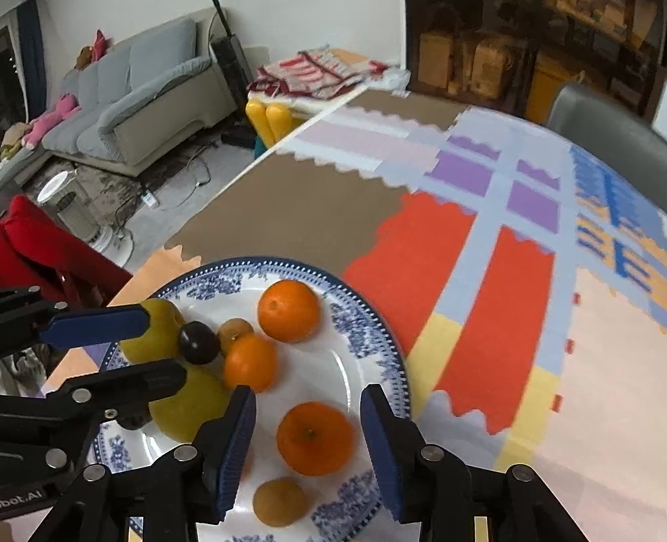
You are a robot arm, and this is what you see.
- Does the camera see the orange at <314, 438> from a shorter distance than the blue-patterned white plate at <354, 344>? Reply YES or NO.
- YES.
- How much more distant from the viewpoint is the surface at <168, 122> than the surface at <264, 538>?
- 133.6 cm.
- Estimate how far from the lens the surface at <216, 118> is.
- 176.2 cm.
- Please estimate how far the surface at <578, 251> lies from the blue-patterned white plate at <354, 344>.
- 24.7 cm.
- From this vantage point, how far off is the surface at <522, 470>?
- 6.3 cm.
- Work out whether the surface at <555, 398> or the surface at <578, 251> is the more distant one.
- The surface at <578, 251>.
